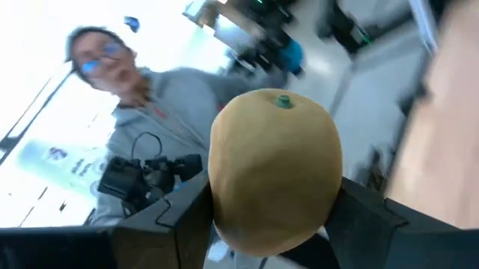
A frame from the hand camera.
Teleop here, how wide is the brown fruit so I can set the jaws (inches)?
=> 2
